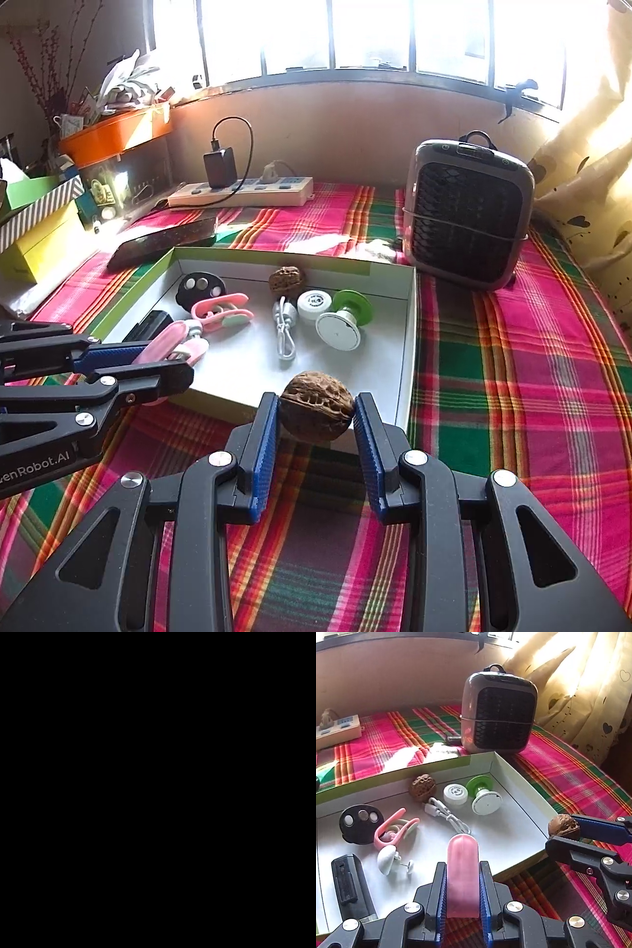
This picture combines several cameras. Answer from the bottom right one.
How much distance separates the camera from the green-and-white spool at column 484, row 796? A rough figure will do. roughly 21 centimetres
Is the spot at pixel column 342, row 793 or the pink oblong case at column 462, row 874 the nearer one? the pink oblong case at column 462, row 874
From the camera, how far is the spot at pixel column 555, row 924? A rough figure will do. roughly 7 centimetres
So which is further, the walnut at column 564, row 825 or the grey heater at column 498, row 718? the grey heater
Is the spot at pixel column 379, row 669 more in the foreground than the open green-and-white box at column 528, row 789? nope
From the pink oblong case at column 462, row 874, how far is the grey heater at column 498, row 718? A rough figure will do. roughly 25 centimetres
